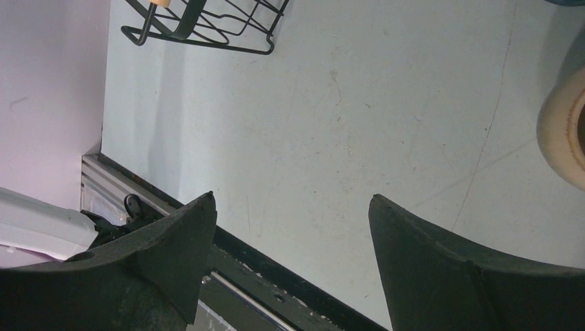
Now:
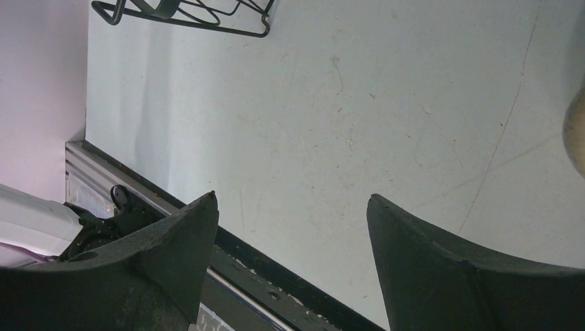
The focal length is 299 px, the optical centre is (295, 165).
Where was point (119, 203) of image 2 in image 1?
[131, 211]
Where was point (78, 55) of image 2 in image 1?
[96, 74]
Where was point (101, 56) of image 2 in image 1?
[118, 74]
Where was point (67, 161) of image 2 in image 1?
[83, 173]
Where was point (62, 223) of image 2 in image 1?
[79, 230]
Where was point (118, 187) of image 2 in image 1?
[131, 197]
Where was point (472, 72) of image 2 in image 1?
[457, 82]
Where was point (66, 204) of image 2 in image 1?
[83, 212]
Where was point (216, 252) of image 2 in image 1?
[224, 257]
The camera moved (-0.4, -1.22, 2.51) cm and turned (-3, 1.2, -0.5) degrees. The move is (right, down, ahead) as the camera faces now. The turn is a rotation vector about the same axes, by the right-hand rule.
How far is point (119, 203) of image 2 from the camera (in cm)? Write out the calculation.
Same point in image 1: (131, 211)
Lens distortion: small
Corrected for the turn = (131, 211) rotated by (3, -1.2, 0.5) degrees = (124, 194)
Disparity in y = 194 - 203 = -9 px, too small to triangulate
Estimated depth: about 54.7 cm
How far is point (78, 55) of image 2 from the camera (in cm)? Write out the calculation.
Same point in image 1: (96, 74)
Lens distortion: small
Corrected for the turn = (96, 74) rotated by (3, -1.2, 0.5) degrees = (84, 53)
Disparity in x = 84 - 78 = 6 px, too small to triangulate
Estimated depth: about 60.6 cm
